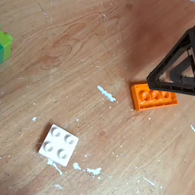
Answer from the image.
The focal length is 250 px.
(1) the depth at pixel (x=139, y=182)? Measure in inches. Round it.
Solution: 12 inches from the camera.
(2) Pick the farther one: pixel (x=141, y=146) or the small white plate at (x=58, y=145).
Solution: Pixel (x=141, y=146) sits farther back.
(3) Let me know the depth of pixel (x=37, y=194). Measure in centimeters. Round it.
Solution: Roughly 25 centimeters from the viewpoint.
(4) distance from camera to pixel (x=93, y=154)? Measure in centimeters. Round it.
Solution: Its depth is about 28 centimeters.
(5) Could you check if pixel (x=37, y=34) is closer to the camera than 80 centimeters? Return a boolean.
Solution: true
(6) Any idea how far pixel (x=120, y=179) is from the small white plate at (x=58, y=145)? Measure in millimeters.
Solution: Straight line: 83 millimeters.
